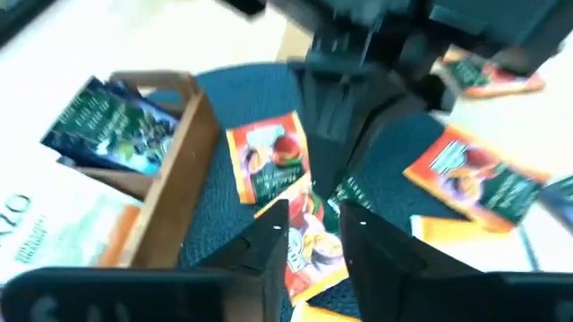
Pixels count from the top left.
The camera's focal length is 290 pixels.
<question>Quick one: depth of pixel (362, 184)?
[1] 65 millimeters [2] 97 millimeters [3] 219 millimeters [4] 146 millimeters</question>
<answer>[3] 219 millimeters</answer>
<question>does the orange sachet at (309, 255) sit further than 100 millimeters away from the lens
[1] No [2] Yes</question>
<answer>[2] Yes</answer>
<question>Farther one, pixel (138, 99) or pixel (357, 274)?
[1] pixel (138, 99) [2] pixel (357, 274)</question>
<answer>[1] pixel (138, 99)</answer>
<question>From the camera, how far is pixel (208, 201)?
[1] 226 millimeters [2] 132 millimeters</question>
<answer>[1] 226 millimeters</answer>
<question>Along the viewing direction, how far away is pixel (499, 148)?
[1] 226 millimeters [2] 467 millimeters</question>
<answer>[1] 226 millimeters</answer>
